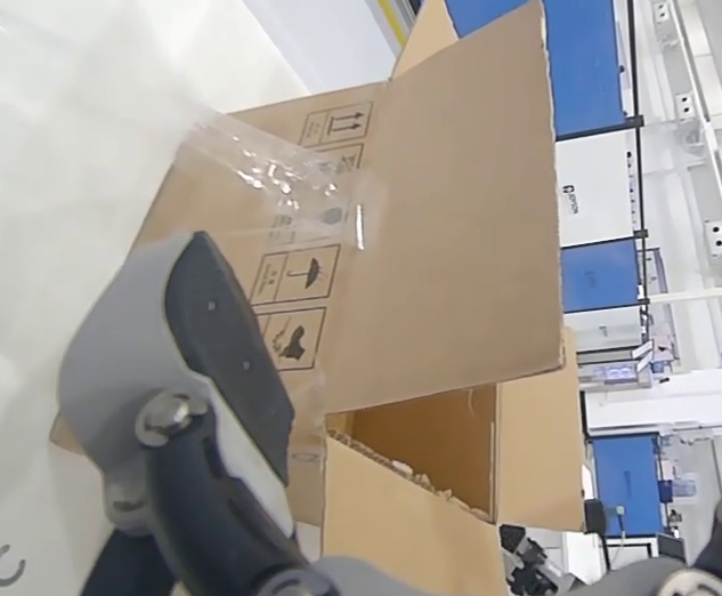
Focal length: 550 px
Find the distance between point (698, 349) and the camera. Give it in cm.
~576.2 centimeters

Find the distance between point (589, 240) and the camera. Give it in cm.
~400.6 centimeters

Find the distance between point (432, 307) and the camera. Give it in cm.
~24.1 centimeters

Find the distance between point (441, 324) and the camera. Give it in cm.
~23.3 centimeters

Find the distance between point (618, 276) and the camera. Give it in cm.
~434.1 centimeters

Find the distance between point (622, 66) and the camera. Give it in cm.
~260.0 centimeters

